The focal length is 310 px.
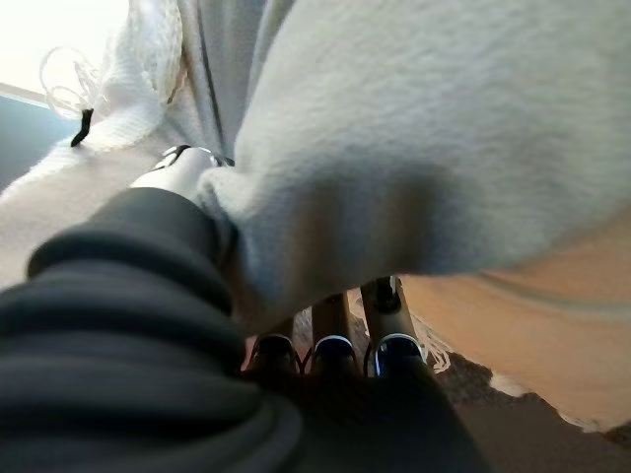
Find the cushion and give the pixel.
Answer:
(414, 148)

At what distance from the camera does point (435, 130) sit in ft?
0.181
